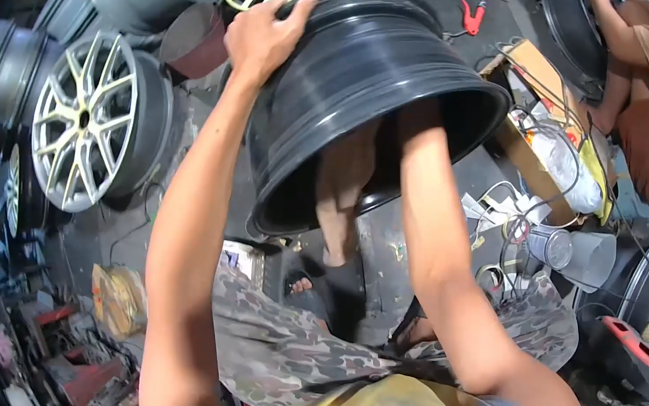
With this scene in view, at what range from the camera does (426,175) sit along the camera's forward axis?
0.320 meters

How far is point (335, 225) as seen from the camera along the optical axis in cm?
53.9

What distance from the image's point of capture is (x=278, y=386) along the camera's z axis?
13.34 inches

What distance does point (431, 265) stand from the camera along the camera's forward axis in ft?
1.003

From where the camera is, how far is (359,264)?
0.708 m

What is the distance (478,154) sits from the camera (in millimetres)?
647

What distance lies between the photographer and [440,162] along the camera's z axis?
1.048 ft

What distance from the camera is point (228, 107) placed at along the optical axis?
0.256 meters

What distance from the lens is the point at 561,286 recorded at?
0.555m

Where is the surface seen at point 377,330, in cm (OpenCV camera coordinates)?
(15.1, 36.7, 70.8)
